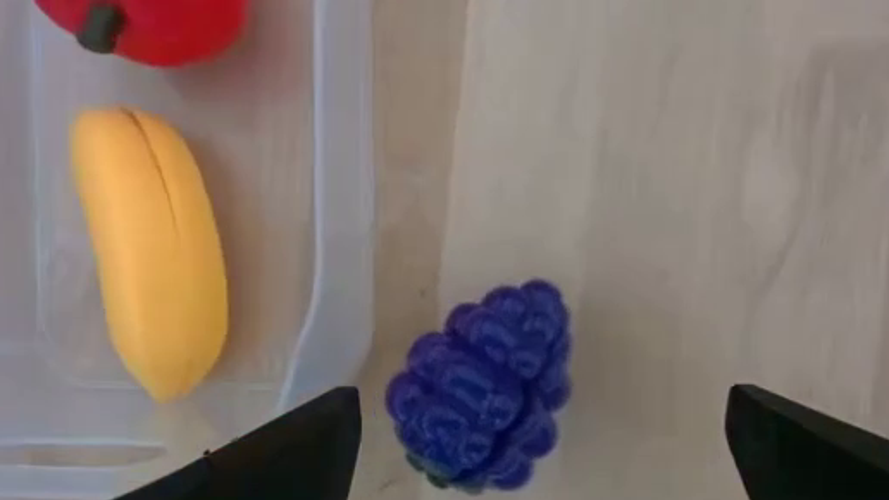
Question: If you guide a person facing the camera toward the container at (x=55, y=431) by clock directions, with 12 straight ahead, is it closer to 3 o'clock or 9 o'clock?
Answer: 3 o'clock

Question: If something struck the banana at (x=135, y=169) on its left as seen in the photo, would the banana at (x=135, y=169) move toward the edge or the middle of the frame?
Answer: the middle

